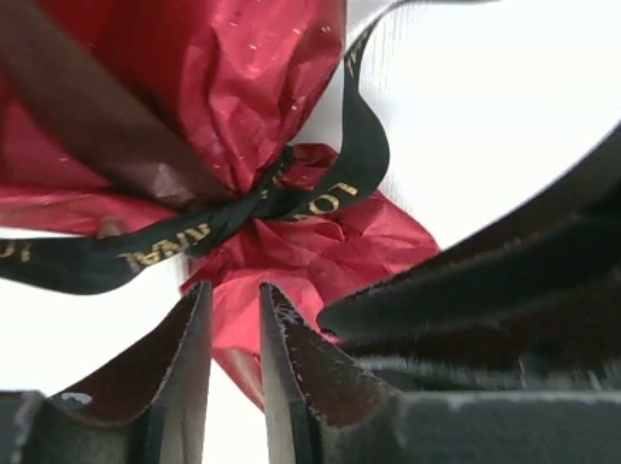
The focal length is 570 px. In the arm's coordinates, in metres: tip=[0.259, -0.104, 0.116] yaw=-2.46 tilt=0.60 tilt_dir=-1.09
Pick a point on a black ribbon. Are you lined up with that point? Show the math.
Black ribbon: pixel (64, 264)
Spot straight below the gripper: (204, 234)
Gap right in the image ≈ -0.053 m
Gap up in the image ≈ -0.018 m
Image right, in the arm's axes = (cos(yaw), sin(yaw)) = (cos(-2.46), sin(-2.46)) = (-0.777, -0.630)
Image up, in the arm's axes = (-sin(yaw), cos(yaw)) = (0.630, -0.777)
Move = gap right · image right + gap up · image up = -0.053 · (-0.777, -0.630) + (-0.018) · (0.630, -0.777) = (0.030, 0.047) m
Goal = tip + move = (0.259, -0.104) + (0.030, 0.047) = (0.289, -0.057) m
Distance to move = √(0.030² + 0.047²) = 0.056 m
Lined up (within 0.02 m)? 0.056 ≥ 0.02, so no
